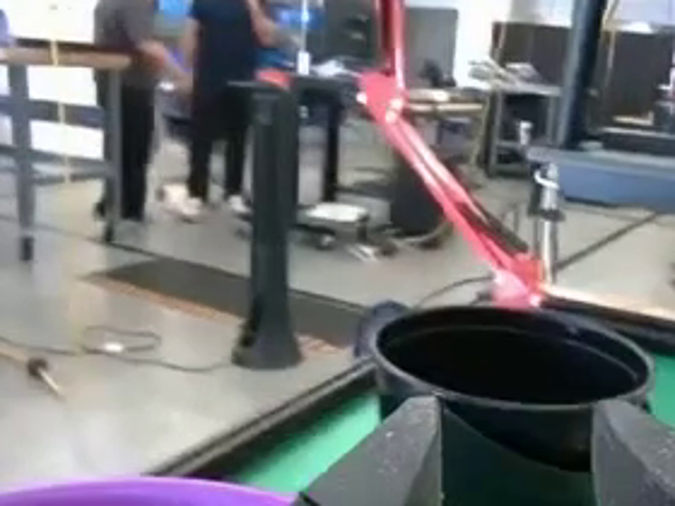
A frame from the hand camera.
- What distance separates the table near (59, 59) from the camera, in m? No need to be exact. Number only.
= 3.90
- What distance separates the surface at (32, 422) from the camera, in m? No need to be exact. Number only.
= 2.43
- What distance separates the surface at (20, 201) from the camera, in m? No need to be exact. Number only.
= 4.12
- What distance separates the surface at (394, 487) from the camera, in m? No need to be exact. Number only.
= 0.08
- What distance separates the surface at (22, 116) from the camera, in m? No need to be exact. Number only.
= 4.16
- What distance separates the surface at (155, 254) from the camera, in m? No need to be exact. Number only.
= 4.29
